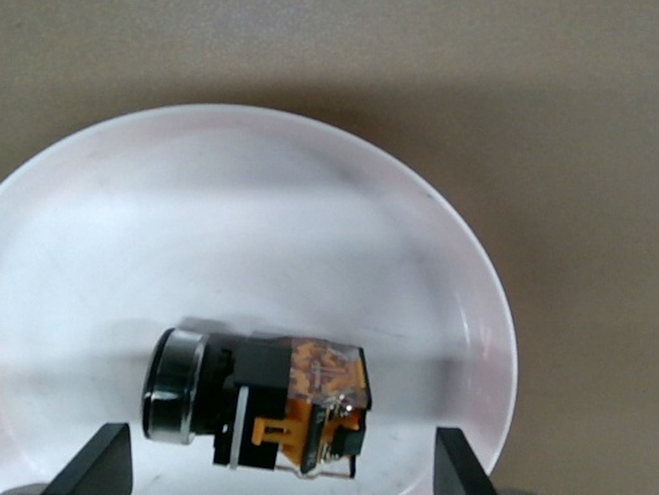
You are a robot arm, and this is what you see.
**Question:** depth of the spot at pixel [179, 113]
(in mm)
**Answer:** 138

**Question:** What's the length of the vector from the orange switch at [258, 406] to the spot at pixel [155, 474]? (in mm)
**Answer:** 76

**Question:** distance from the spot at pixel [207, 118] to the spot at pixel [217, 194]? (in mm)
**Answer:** 27

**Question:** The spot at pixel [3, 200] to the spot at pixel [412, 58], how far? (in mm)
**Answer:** 123

